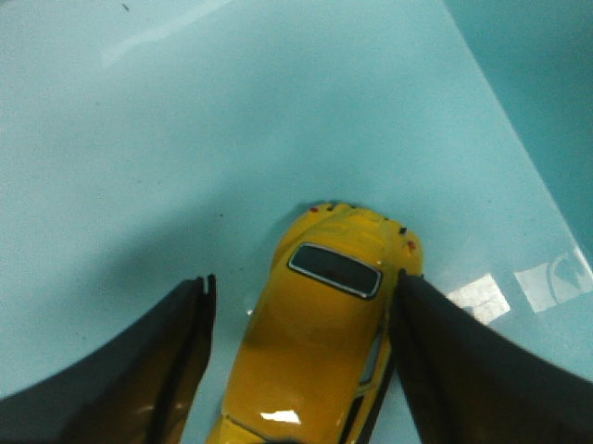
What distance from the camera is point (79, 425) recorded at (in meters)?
0.06

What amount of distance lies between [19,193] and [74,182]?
0.074 ft

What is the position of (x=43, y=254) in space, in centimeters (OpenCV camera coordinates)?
(-9.8, 2.1, 17.7)

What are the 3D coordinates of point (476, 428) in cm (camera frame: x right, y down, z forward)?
(3.1, 3.9, 7.9)

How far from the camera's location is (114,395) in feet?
0.23

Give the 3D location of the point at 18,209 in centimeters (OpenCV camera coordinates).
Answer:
(-10.9, 0.3, 17.9)

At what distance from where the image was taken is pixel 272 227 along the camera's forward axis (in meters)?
0.17

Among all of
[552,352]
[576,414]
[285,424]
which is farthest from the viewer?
[552,352]

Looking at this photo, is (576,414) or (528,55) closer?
(576,414)

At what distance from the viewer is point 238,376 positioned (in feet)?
0.42

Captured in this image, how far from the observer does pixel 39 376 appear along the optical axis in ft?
0.57

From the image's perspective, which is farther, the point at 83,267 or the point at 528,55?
the point at 83,267

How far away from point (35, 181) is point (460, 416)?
16.9cm

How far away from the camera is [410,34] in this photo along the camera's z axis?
0.556 feet

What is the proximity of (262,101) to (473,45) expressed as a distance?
0.08 m

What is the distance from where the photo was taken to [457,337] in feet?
0.28

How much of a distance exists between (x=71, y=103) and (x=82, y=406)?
0.479 feet

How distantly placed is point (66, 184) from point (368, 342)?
129 millimetres

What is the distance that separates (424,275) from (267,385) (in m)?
0.07

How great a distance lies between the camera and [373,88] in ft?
0.56

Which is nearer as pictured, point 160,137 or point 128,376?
point 128,376

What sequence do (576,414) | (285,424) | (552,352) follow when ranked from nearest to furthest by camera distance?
(576,414), (285,424), (552,352)

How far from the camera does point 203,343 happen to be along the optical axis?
11.4 cm
